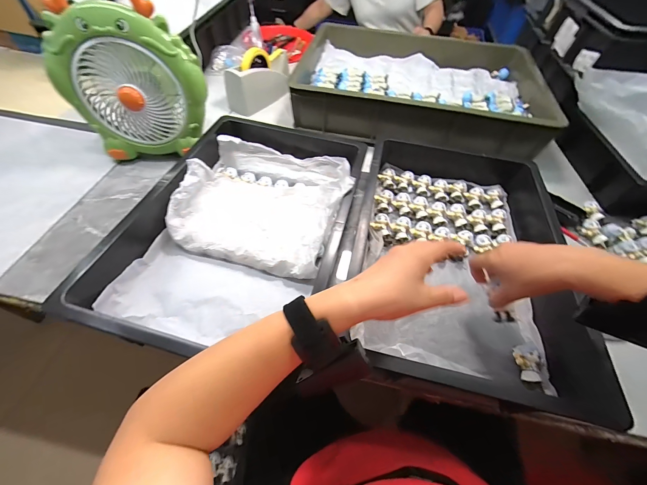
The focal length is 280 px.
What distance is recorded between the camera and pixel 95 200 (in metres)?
0.51

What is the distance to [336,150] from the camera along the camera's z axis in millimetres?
541

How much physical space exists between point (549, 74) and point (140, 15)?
3.091 ft

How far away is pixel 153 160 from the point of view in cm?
58.8

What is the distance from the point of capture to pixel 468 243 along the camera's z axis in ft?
1.58

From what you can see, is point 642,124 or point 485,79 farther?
point 485,79

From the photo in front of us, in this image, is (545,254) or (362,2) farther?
(362,2)

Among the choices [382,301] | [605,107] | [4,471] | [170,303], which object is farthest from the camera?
[4,471]

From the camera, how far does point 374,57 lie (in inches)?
31.02

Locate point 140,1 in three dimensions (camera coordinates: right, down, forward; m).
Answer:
(-0.270, -0.355, 0.406)

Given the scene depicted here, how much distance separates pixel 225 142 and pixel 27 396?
4.804 feet

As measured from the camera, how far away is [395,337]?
397mm

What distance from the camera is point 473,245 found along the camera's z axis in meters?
0.49

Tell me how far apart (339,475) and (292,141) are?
0.56 metres

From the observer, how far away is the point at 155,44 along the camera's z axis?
0.44 m

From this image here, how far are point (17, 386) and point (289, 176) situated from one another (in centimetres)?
153.1

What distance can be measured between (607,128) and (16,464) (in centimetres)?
208.8

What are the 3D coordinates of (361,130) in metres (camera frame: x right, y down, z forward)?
(0.090, -0.263, 0.649)

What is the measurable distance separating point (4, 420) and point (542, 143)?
1983 millimetres

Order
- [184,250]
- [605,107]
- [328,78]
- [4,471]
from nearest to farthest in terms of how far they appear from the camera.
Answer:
[184,250] → [605,107] → [328,78] → [4,471]

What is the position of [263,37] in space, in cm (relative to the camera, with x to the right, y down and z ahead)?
(-20.2, -69.3, 93.0)

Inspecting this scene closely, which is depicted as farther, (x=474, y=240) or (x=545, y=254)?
(x=474, y=240)

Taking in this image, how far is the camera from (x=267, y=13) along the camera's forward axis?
1783mm
